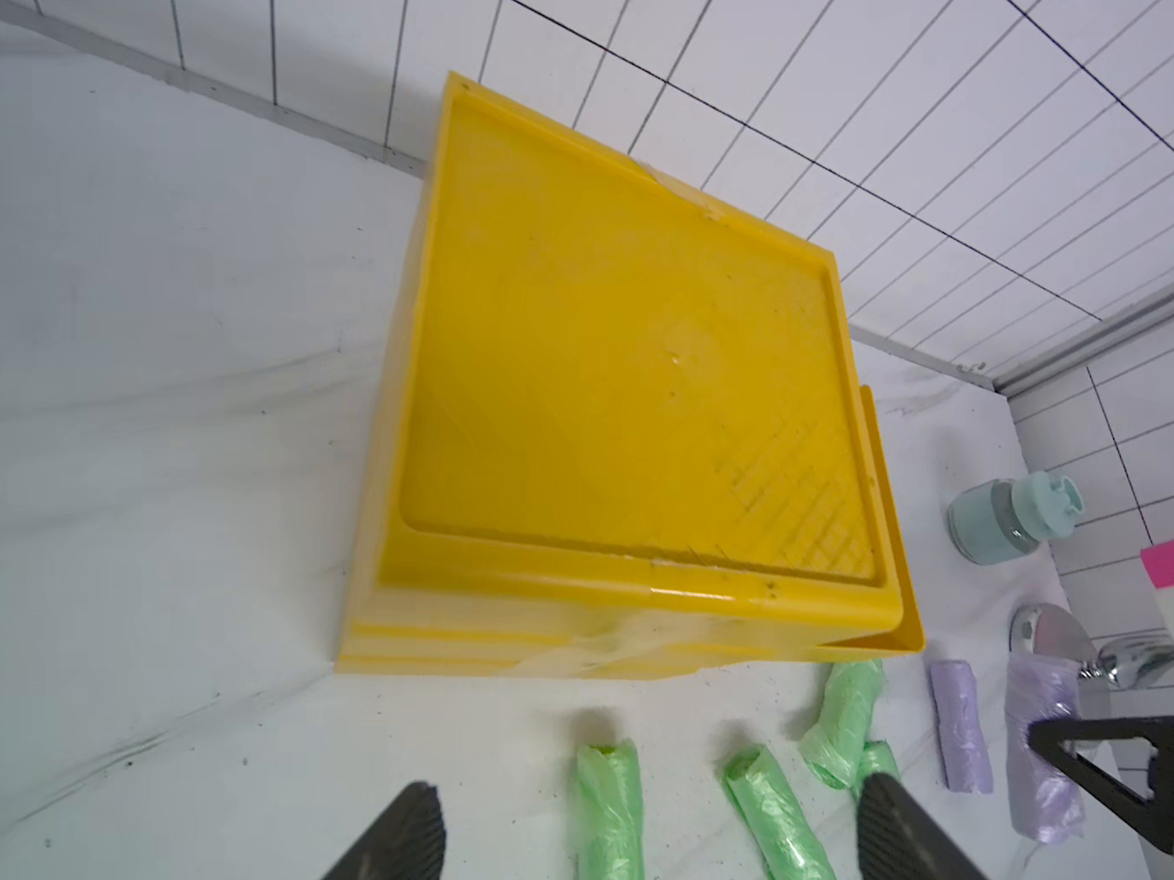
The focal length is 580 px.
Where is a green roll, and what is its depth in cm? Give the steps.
Location: (609, 854)
Edges: (575, 861), (643, 856)
Span in the image = √((643 - 575)² + (861 - 856)²) = 68 px
Actual span ≈ 3.9 cm
Distance = focal length × actual span / span in the image = 580 × 3.9 / 68 = 33.3 cm
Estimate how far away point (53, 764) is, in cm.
26.0
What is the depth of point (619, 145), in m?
0.503
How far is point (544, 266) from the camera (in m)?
0.213
